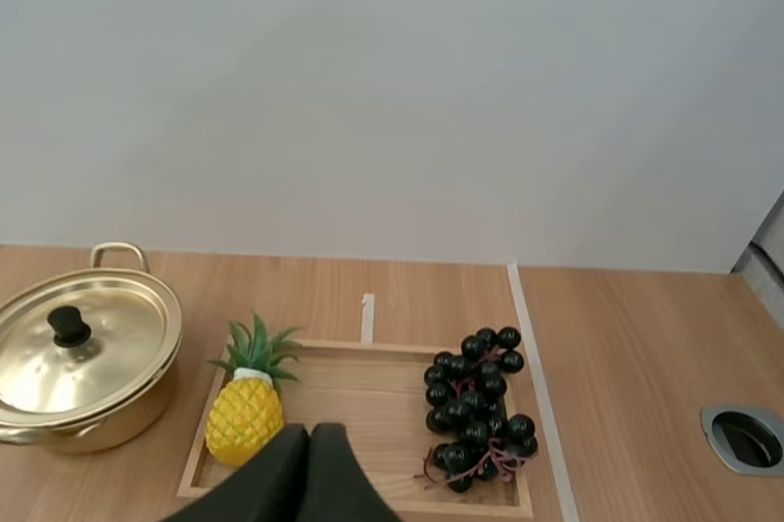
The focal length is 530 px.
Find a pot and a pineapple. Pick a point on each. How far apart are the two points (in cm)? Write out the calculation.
Pot: at (66, 371), depth ~ 40.4 cm
Pineapple: at (246, 420), depth ~ 38.7 cm
Difference in the image plane ~ 14.6 cm
Depth difference = 40.4 - 38.7 = 1.7 cm
Total distance = sqrt(difference in the image plane**2 + depth difference**2) = sqrt(14.6**2 + 1.7**2) = 14.7 cm
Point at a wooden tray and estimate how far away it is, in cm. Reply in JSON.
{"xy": [363, 386], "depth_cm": 48.0}
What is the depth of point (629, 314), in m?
0.56
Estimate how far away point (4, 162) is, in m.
0.55
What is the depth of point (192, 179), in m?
0.56
